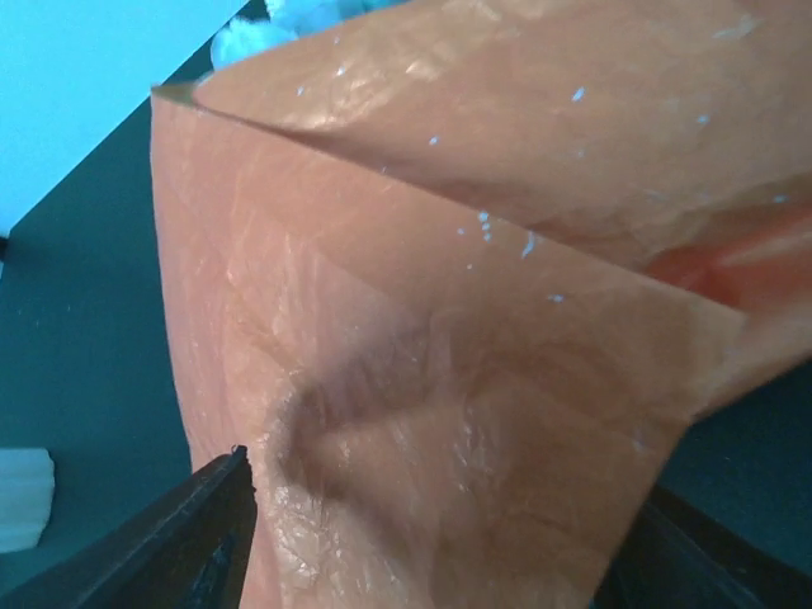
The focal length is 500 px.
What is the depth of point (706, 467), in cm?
13.8
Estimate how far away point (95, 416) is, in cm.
39.1
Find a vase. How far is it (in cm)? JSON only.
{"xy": [23, 499], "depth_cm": 39.3}
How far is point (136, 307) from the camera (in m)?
0.387
